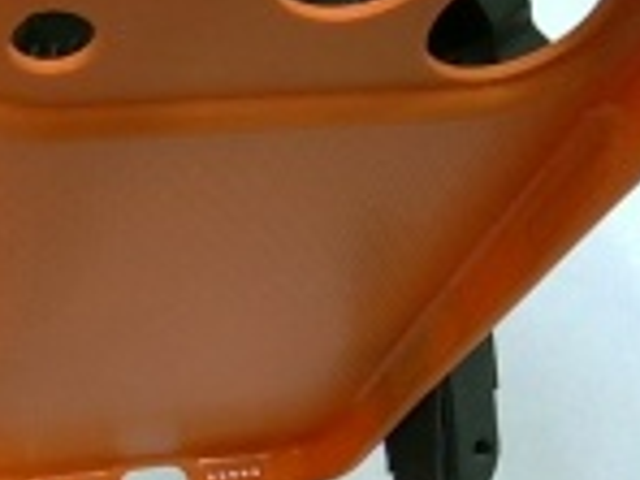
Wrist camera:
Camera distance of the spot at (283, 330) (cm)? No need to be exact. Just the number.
12
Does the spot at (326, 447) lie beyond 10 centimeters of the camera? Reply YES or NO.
YES
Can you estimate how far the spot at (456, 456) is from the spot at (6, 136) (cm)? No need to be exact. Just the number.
9
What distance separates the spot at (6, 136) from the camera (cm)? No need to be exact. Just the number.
7
